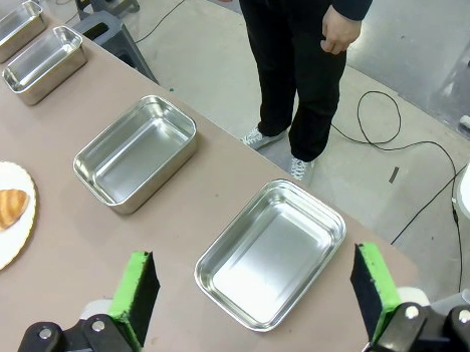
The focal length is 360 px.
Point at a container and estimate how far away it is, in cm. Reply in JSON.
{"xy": [272, 253], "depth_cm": 48.7}
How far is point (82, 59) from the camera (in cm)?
71.3
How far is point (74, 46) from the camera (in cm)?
72.9
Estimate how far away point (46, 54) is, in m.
0.742
